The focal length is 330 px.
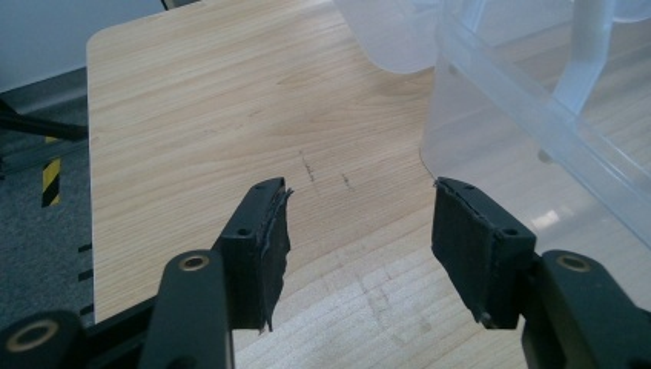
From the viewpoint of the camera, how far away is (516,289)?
0.241 ft

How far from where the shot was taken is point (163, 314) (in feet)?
0.183
